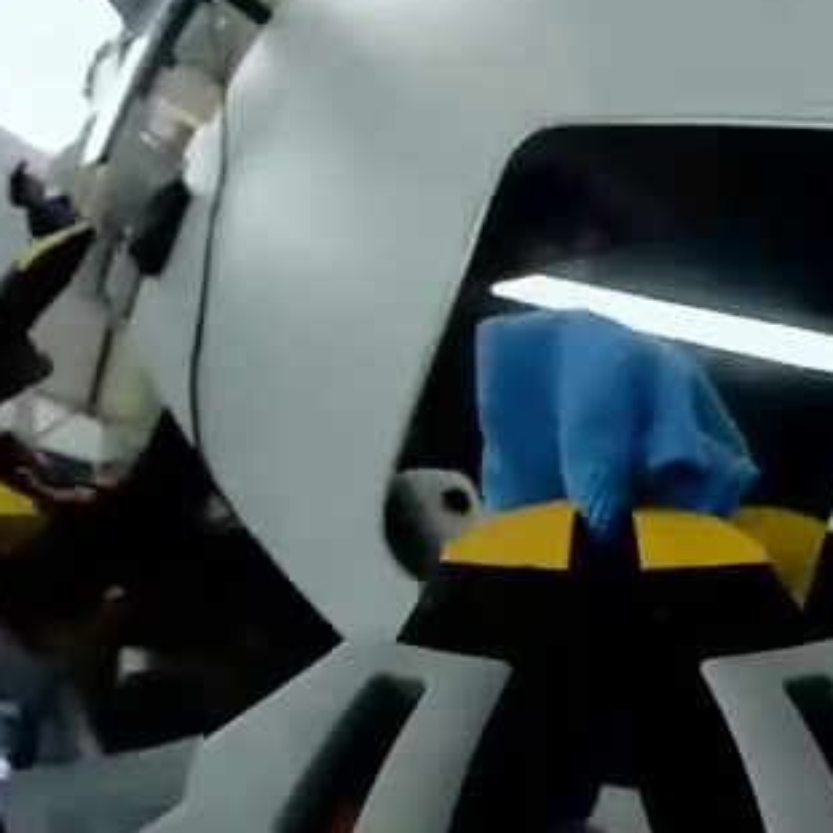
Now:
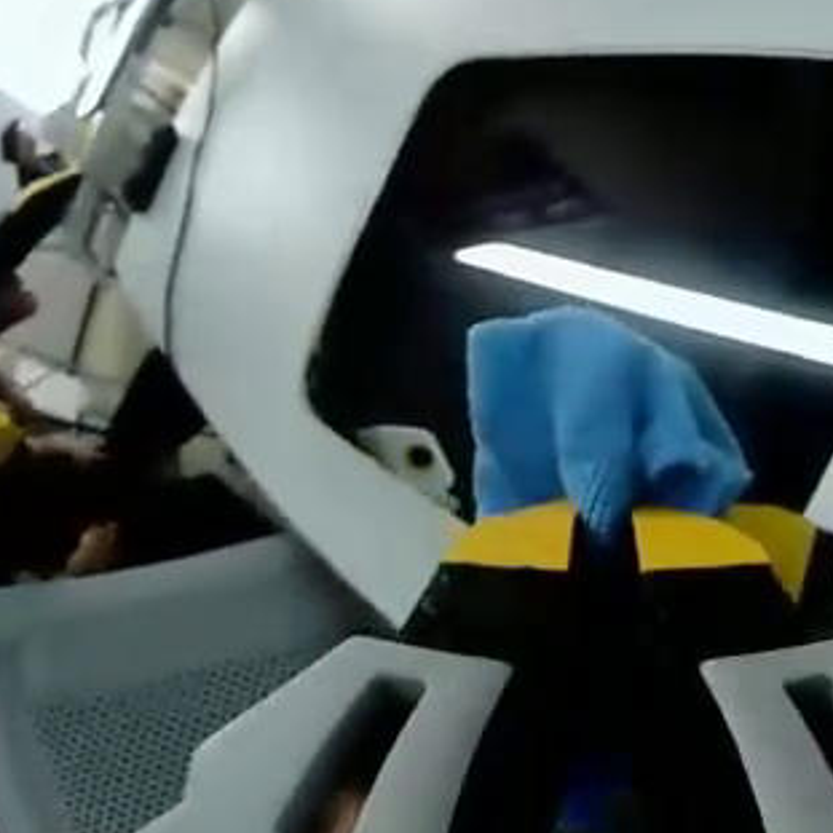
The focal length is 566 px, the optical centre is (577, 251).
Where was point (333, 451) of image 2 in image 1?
hidden
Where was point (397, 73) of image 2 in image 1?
[446, 130]
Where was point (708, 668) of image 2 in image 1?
on the gripper
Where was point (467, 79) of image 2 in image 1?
[543, 143]
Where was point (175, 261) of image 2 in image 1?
[193, 336]
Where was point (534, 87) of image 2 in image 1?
[638, 157]
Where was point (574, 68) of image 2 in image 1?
[689, 134]
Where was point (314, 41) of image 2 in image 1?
[336, 87]
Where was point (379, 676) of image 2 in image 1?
on the gripper
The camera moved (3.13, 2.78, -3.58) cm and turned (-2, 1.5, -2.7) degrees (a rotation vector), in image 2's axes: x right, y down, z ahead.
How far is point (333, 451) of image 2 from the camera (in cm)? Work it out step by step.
Match in image 1: hidden, so can't triangulate
Depth by eye ≈ 19.0 cm
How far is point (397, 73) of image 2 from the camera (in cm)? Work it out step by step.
Match in image 1: (446, 130)
Lens distortion: too large to triangulate
Depth by eye ≈ 26.8 cm
